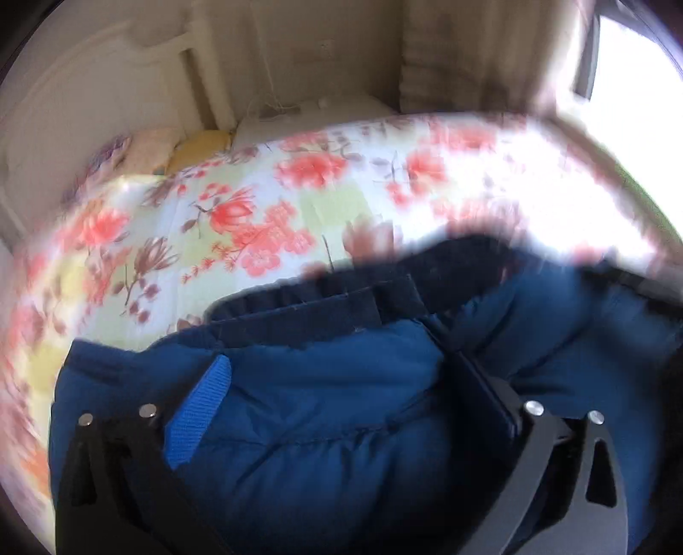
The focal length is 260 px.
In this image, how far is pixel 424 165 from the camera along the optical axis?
9.88 inches

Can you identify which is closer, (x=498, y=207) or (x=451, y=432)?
(x=451, y=432)

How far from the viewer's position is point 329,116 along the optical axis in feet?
2.322

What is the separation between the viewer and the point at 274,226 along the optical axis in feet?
0.706

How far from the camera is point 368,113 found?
2.305 feet

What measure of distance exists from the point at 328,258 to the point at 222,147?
0.740 meters

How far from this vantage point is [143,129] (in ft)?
2.227

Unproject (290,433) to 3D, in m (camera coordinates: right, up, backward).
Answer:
(-0.020, -0.062, -0.093)

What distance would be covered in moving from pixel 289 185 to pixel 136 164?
705 millimetres

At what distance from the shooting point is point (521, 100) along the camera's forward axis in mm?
327

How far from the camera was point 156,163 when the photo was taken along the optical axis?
603 mm

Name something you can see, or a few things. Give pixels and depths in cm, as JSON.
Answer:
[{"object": "blue jacket", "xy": [333, 427], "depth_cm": 9.3}]

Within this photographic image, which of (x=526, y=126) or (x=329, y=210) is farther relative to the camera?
(x=526, y=126)

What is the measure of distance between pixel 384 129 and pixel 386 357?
1.018ft

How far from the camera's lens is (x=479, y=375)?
8.4 centimetres

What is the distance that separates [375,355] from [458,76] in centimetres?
84.0

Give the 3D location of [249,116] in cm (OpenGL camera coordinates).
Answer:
(-33.7, 61.4, -80.6)

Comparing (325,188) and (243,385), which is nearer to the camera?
(243,385)
